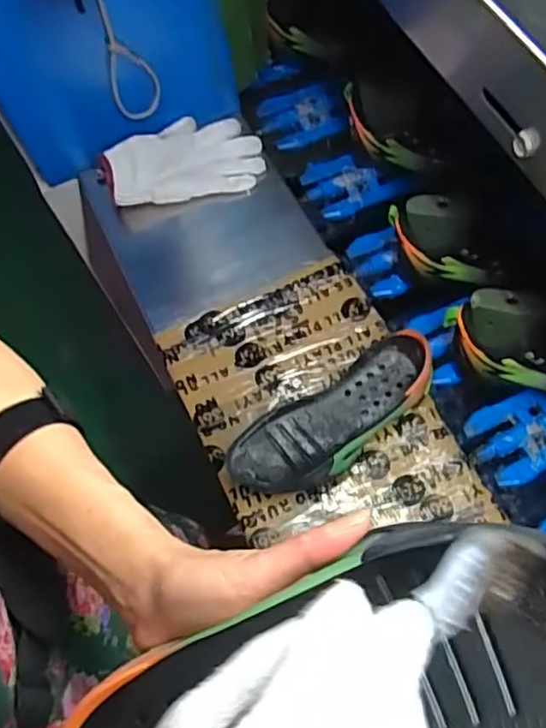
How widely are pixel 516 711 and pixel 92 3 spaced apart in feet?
2.548

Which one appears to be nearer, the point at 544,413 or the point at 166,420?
the point at 544,413

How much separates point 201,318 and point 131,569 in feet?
1.570

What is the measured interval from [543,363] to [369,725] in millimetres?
536

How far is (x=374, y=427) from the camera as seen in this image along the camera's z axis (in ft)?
2.186

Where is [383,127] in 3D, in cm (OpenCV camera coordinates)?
(13.8, -29.0, 81.1)

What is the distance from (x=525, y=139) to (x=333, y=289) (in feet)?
1.195

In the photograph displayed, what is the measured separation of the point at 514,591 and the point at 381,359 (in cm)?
46.3

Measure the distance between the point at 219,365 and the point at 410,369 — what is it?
0.213 m

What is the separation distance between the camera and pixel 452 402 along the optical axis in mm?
907

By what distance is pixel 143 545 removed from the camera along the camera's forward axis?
12.39 inches

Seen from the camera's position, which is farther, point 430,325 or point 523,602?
point 430,325

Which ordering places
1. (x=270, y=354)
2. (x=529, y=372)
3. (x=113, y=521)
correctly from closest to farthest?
1. (x=113, y=521)
2. (x=529, y=372)
3. (x=270, y=354)

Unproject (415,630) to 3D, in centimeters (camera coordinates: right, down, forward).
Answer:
(4.7, 8.9, 20.4)

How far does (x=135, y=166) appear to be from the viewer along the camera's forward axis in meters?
0.841

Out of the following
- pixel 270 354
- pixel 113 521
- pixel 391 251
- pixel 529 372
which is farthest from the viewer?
pixel 391 251

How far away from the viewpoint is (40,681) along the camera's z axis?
0.368 metres

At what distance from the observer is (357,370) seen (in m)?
0.691

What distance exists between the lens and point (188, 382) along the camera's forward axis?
2.382 feet

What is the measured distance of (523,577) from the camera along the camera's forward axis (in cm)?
23.4

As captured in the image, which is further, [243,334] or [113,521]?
[243,334]

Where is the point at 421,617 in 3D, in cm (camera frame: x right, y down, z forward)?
(5.0, 8.5, 20.6)

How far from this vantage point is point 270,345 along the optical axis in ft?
2.422
